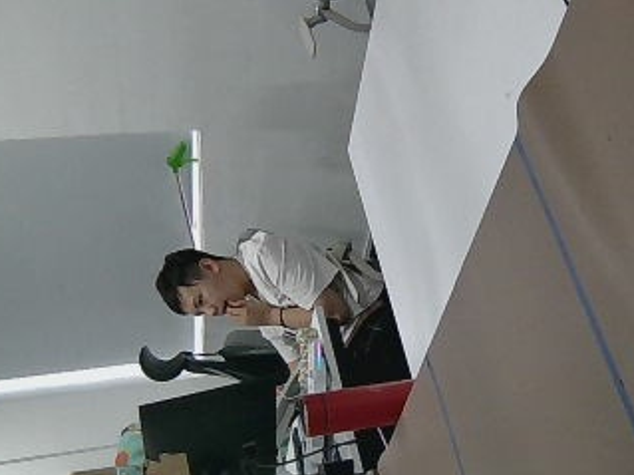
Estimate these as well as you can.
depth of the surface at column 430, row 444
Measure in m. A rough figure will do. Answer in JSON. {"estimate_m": 1.17}
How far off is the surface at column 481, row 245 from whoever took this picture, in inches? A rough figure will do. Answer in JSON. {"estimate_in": 37}
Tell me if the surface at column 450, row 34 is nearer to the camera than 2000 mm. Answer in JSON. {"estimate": true}
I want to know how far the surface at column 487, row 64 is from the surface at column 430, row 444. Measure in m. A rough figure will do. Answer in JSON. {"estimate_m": 0.49}
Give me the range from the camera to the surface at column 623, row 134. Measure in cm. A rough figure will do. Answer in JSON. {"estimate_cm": 65}
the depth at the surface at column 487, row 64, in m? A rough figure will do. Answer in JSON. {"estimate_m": 1.15}
